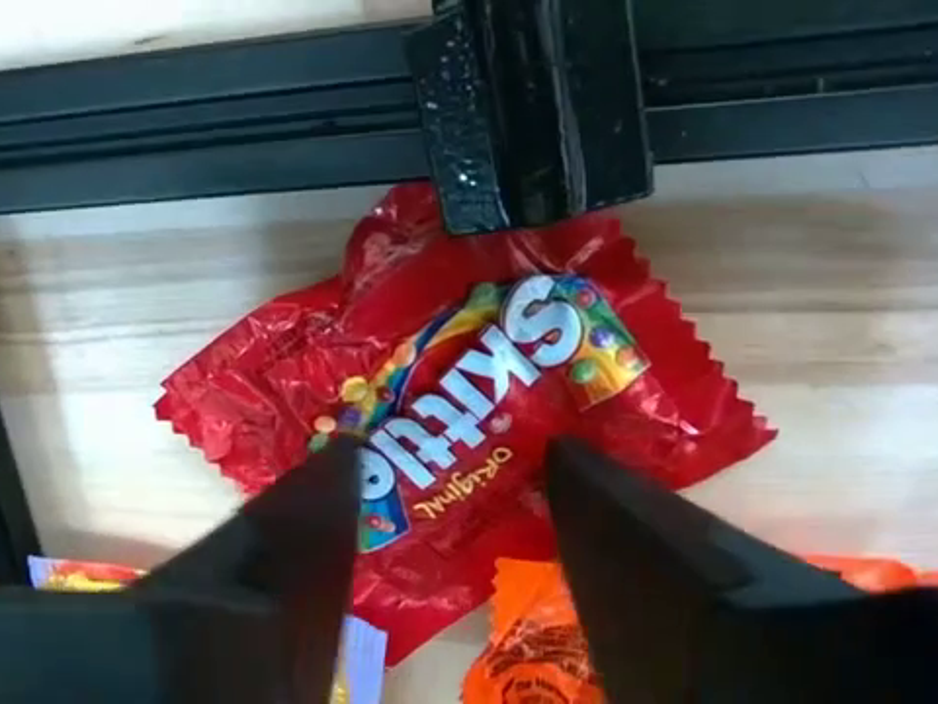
Q1. Give the lateral move that would center the gripper on the black frame rail at pixel [169, 108].
A1. 43 mm left.

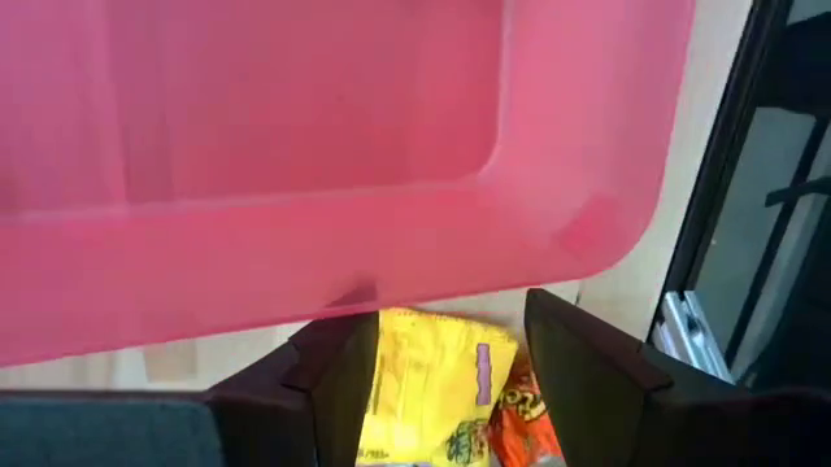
Q2. Give the lateral move that would center the gripper on the yellow packet at pixel [429, 397].
A2. 6 mm left.

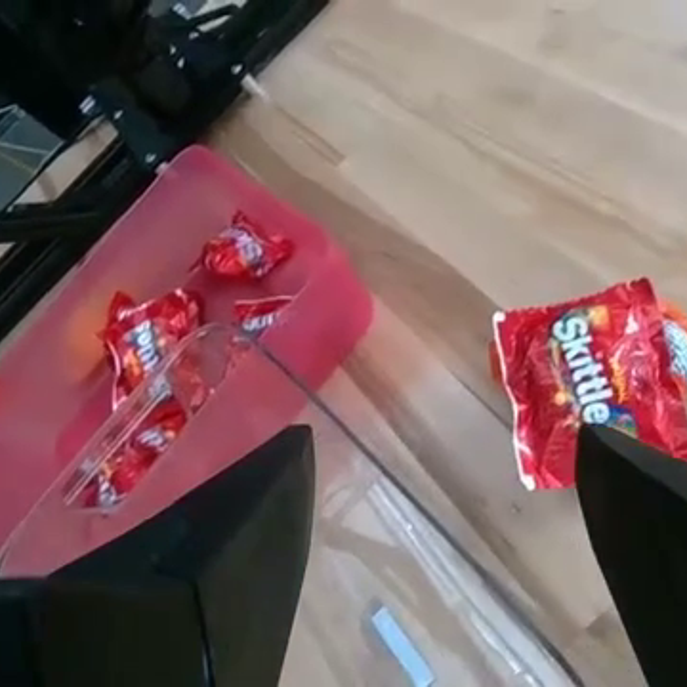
Q3. Give the lateral move that would center the gripper on the red packet at pixel [594, 384].
A3. 73 mm right.

